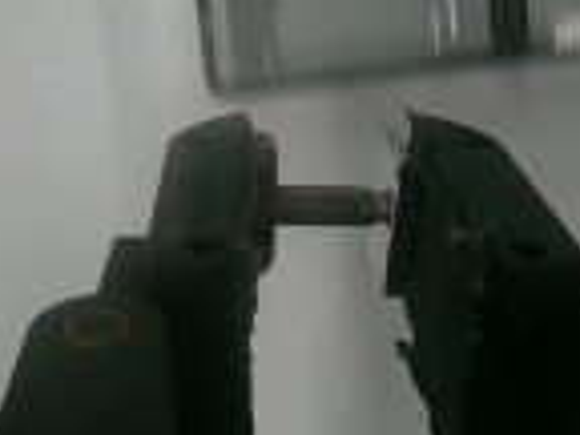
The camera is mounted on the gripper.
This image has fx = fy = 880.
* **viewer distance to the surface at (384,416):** 0.210 meters.
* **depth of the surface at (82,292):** 0.197 meters.
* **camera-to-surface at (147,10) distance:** 0.185 meters.
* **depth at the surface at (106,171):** 0.191 meters.
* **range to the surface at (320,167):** 0.196 meters.
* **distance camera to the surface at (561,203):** 0.203 meters.
